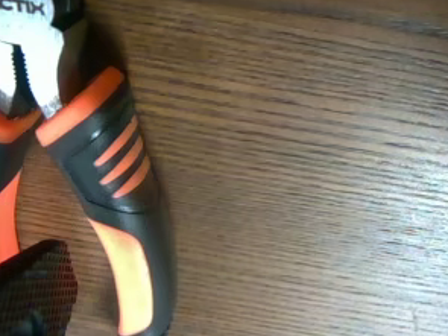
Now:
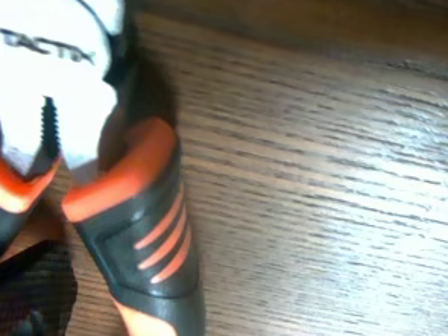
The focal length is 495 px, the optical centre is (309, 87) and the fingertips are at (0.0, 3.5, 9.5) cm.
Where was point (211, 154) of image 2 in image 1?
[157, 99]
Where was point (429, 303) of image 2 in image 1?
[363, 229]
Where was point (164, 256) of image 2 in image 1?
[122, 173]
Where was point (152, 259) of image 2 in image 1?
[111, 175]
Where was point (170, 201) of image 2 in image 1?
[123, 125]
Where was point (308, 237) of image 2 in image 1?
[247, 170]
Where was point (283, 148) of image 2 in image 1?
[213, 89]
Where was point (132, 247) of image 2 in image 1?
[93, 163]
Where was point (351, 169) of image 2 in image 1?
[272, 104]
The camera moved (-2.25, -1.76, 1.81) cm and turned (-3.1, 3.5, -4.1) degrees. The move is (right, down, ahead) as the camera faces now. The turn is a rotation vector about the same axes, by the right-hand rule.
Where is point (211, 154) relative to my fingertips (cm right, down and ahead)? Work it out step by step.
Same point in image 1: (157, 99)
Lens distortion: small
Corrected for the turn = (157, 99) rotated by (3.1, -3.5, 4.1) degrees = (124, 60)
Parallax in y = 60 - 154 = -94 px
Pixels from centre = 60 - 87 = -27 px
Depth = (focal length * move down - pixels from centre * move ahead) / parallax = (495 * (-1.76) - (-27) * 1.81) / (-94) = (-871.2 - (-48.87)) / (-94) = -822.33 / (-94) = 8.7 cm
Right of the camera = (x - centre x) * depth / focal length = (211 - 309) * 8.7 / 495 = -1.7 cm
Down from the camera = (y - centre y) * depth / focal length = (154 - 87) * 8.7 / 495 = 1.2 cm
Offset = (right, down, depth) - fingertips = (-1.7, 1.2, 8.7) - (0.0, 3.5, 9.5) = (-1.7, -2.3, -0.8) cm
Would closing now pinch that exact spot? no
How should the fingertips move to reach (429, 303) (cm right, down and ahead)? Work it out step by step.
Same point in image 1: (363, 229)
Lens distortion: small
Corrected for the turn = (363, 229) rotated by (3.1, -3.5, 4.1) degrees = (323, 202)
Parallax in x = 323 - 429 = -106 px
Pixels from centre = 323 - 309 = 14 px
Depth = (focal length * move right - pixels from centre * move ahead) / parallax = (495 * (-2.25) - 14 * 1.81) / (-106) = (-1113.75 - 25.34) / (-106) = -1139.09 / (-106) = 10.7 cm
Right of the camera = (x - centre x) * depth / focal length = (429 - 309) * 10.7 / 495 = 2.6 cm
Down from the camera = (y - centre y) * depth / focal length = (303 - 87) * 10.7 / 495 = 4.7 cm
Offset = (right, down, depth) - fingertips = (2.6, 4.7, 10.7) - (0.0, 3.5, 9.5) = (2.6, 1.2, 1.2) cm
Would closing now pinch that exact spot? maybe
